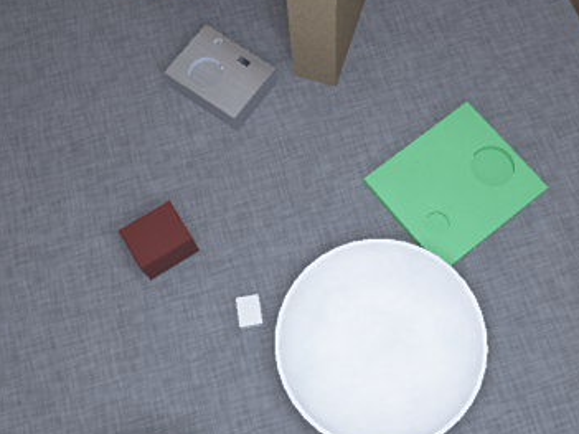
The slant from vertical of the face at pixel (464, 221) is 90°.
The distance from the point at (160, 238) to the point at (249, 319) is 10 centimeters.
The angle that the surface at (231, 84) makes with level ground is 1°.
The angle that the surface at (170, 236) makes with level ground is 1°.
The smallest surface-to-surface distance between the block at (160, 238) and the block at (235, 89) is 10 centimeters.
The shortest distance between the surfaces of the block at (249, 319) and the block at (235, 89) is 16 centimeters.
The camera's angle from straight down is 18°.
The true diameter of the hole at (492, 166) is 4 centimeters.
